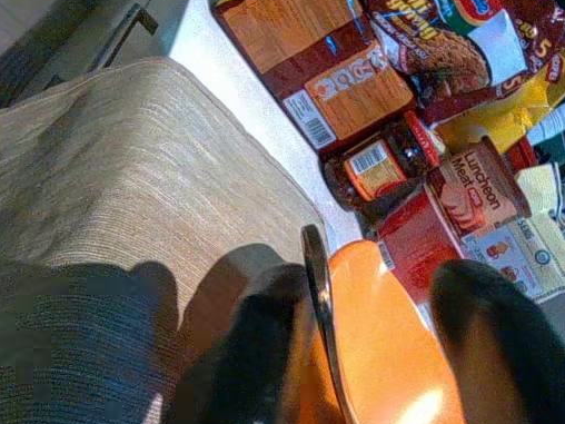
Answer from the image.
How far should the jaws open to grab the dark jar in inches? Around 2.2 in, I'd say.
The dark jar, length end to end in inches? I'd say 4.4 in.
